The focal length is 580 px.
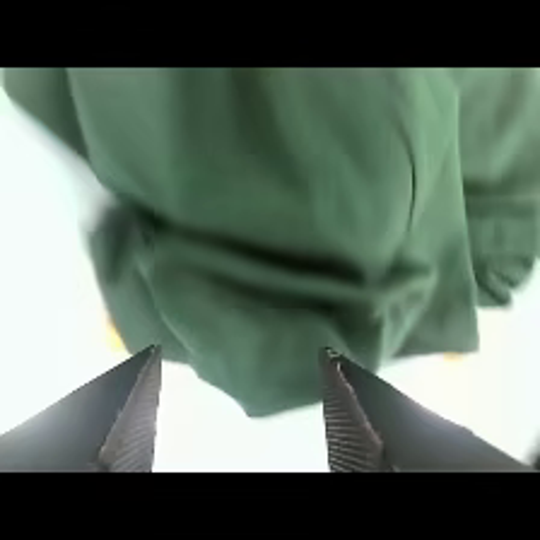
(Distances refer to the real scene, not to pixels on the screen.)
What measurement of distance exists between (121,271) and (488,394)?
44.3cm

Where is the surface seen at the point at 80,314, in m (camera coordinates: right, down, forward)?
(-0.073, 0.015, 0.248)

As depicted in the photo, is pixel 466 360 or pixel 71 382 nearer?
pixel 71 382

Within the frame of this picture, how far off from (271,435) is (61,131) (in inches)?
9.06

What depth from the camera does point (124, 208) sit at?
236 mm

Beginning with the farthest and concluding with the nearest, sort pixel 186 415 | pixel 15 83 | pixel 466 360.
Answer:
1. pixel 466 360
2. pixel 186 415
3. pixel 15 83

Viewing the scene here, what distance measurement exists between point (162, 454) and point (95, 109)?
183mm

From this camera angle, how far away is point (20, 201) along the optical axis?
0.708 feet

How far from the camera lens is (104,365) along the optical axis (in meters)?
0.264

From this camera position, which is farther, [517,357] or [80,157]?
[517,357]

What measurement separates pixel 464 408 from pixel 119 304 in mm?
403

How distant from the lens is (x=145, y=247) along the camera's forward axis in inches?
9.45

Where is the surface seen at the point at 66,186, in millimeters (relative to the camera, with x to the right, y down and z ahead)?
(-72, -36, 225)

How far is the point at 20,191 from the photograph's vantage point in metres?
0.215

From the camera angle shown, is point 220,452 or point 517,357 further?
point 517,357

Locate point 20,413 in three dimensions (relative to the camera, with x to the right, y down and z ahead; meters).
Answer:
(-0.098, 0.057, 0.246)

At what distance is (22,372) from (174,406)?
0.280 ft

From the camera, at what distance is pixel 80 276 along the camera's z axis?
24.1 centimetres

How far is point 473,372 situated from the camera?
52.2 centimetres

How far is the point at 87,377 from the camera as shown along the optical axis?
0.857ft

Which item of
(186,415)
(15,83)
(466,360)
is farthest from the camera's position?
(466,360)

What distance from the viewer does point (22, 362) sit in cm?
23.8
